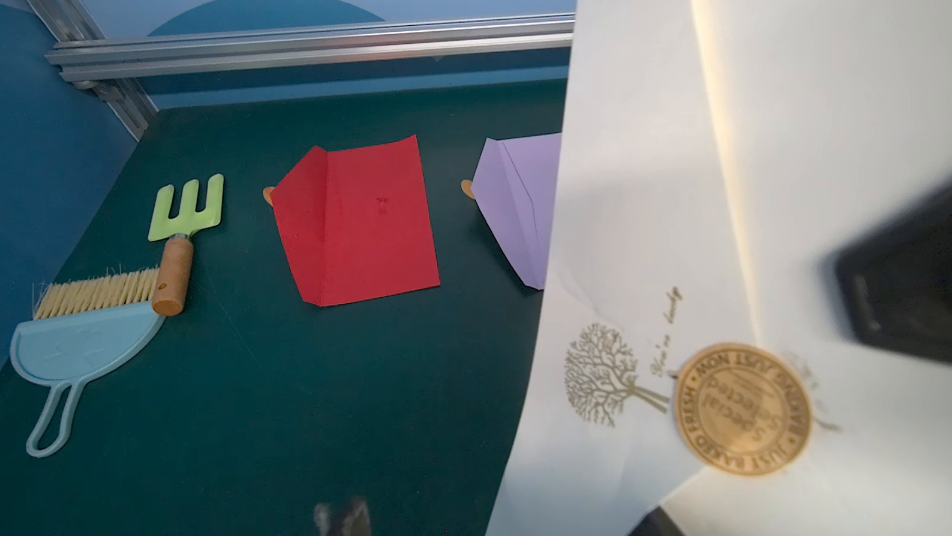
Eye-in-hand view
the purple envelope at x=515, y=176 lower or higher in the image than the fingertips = higher
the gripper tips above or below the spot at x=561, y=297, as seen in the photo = below
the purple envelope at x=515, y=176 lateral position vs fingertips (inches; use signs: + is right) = 0.8
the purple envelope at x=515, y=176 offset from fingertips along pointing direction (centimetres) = 39.1
